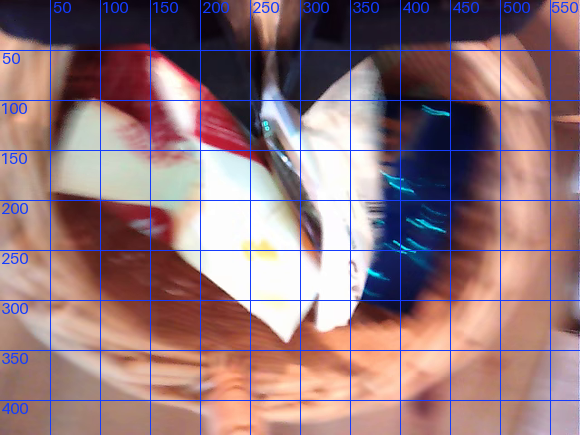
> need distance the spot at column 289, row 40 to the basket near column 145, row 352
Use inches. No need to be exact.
4 inches.
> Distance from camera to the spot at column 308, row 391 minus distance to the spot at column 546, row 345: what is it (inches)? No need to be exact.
-7 inches.
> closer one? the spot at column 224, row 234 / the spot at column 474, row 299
The spot at column 224, row 234.
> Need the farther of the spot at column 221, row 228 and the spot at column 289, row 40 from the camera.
The spot at column 221, row 228.
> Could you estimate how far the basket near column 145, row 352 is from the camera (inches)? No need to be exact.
5 inches.
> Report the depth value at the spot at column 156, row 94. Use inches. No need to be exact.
5 inches.
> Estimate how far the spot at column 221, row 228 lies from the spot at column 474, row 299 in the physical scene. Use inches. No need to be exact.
4 inches.
